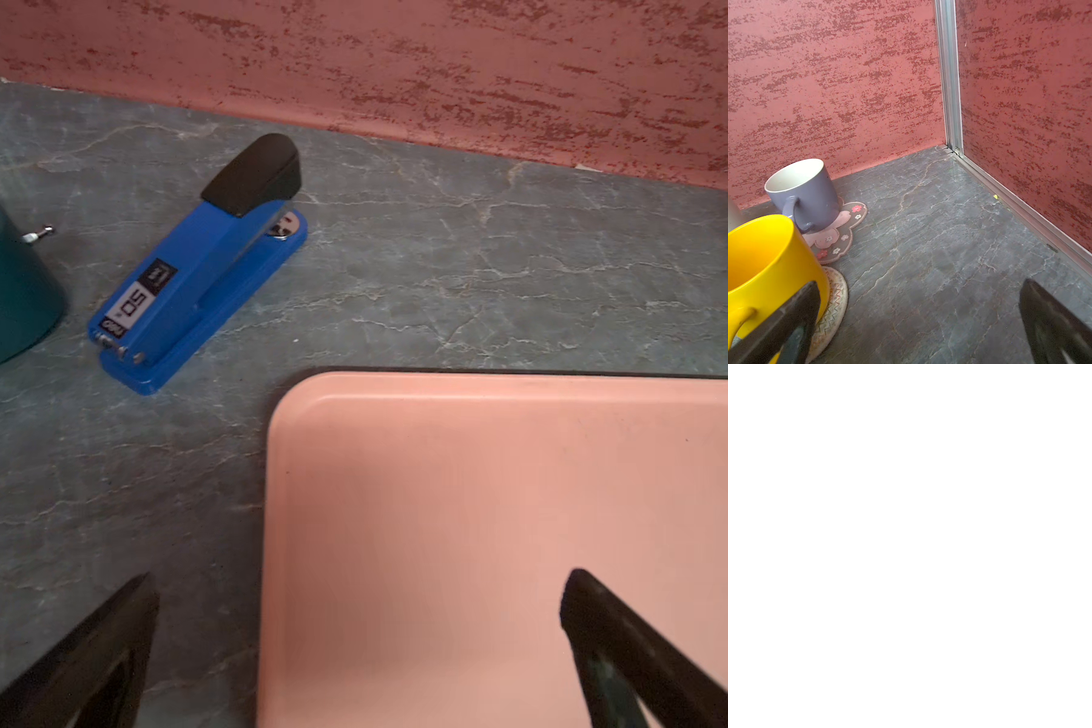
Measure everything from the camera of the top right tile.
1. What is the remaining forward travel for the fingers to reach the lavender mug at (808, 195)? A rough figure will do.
approx. 19 cm
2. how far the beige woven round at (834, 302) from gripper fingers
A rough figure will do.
approx. 18 cm
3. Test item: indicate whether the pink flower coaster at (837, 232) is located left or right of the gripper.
left
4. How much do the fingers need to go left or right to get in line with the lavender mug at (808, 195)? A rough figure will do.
15 cm left
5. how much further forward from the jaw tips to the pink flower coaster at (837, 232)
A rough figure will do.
approx. 19 cm
